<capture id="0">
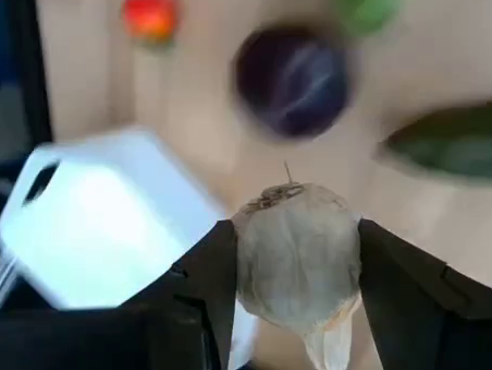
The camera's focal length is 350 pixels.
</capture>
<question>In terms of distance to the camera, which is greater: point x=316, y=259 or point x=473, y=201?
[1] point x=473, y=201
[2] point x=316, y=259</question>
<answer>1</answer>
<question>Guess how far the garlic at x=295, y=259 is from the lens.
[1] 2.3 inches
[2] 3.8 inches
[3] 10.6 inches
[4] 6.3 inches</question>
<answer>2</answer>
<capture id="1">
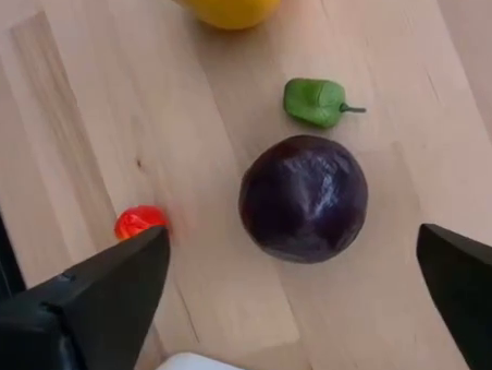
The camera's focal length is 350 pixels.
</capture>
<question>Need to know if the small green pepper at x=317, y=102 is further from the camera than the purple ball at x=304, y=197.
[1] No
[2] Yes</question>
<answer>2</answer>
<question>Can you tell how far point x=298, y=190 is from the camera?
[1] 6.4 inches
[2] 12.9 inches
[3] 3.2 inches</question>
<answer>1</answer>
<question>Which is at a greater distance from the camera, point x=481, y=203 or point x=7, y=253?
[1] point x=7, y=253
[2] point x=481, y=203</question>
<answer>1</answer>
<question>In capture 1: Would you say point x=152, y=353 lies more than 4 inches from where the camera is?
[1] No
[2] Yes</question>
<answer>2</answer>
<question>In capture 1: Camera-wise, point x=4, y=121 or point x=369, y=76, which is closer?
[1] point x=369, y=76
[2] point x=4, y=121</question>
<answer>1</answer>
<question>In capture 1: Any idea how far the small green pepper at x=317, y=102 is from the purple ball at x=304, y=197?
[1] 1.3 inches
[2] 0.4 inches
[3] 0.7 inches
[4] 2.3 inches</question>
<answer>4</answer>
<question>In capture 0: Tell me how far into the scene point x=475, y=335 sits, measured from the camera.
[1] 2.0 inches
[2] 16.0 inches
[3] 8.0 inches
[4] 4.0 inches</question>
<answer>1</answer>
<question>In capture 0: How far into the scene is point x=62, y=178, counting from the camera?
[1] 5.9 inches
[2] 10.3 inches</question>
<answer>2</answer>
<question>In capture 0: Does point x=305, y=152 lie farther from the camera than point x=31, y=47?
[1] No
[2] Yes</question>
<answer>1</answer>
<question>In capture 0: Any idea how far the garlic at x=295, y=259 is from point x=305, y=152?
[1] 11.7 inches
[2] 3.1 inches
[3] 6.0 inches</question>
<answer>3</answer>
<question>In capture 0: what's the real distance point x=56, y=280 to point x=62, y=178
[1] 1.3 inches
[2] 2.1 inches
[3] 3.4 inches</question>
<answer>3</answer>
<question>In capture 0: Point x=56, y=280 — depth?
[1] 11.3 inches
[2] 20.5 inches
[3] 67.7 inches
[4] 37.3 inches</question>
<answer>1</answer>
